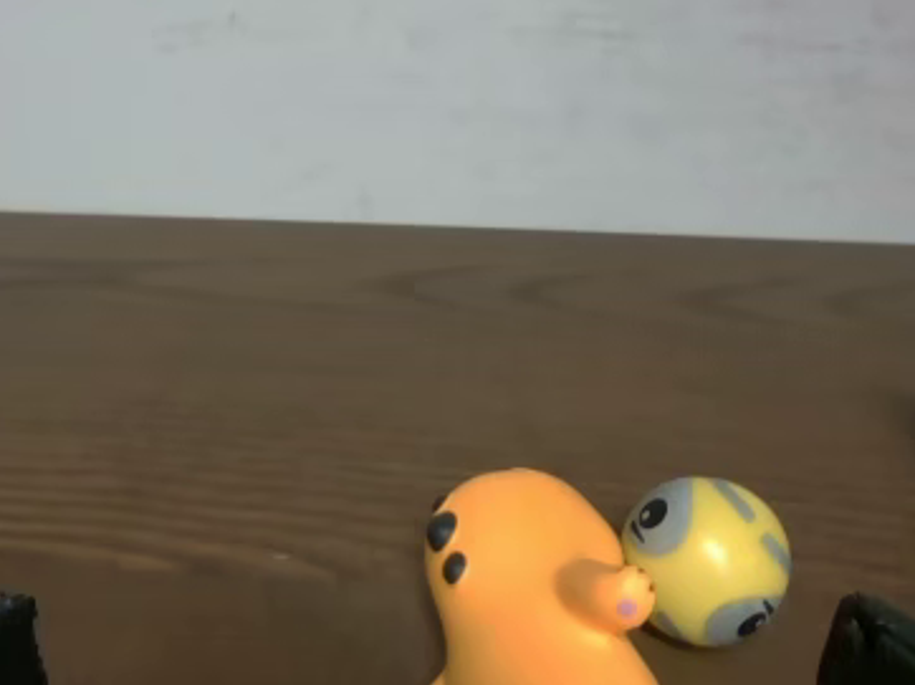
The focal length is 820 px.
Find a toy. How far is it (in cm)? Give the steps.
Location: (703, 532)
Edge pixels: (679, 479), (742, 637)
Size in pixels = √((742 - 679)² + (637 - 479)²) = 170 px
True size ≈ 5.7 cm
Distance from the camera = focal length · true size / size in pixels = 820 · 5.7 / 170 = 27.5 cm
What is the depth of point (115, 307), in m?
0.493
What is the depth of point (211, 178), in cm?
60.0
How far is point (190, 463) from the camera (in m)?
0.374
